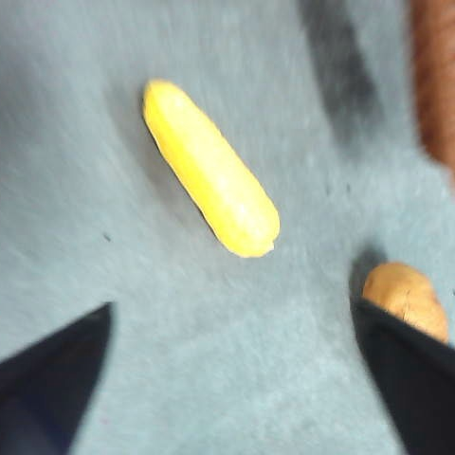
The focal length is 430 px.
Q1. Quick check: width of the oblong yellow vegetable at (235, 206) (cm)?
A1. It measures about 4.3 cm.

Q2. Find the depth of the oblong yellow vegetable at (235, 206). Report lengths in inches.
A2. Estimated at 11.0 in.

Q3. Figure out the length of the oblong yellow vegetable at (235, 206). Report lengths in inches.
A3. I'd put the oblong yellow vegetable at (235, 206) at 5.4 in.

